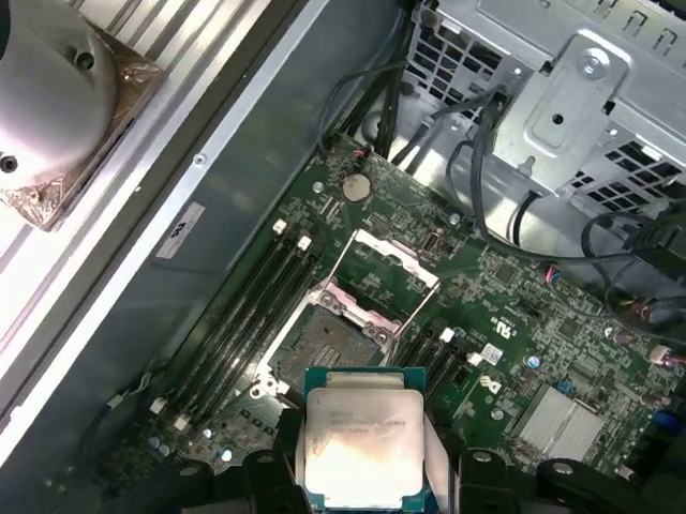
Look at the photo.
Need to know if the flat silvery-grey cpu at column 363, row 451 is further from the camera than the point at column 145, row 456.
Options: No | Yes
No
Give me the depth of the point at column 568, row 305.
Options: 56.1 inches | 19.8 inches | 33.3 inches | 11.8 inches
11.8 inches
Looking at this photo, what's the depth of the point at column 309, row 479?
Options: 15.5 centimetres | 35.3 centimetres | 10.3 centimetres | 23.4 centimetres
15.5 centimetres
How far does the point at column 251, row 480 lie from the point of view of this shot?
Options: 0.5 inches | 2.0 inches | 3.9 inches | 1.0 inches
3.9 inches
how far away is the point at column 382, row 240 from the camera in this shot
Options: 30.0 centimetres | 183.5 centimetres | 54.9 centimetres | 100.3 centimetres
30.0 centimetres
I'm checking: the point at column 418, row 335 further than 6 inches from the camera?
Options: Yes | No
Yes
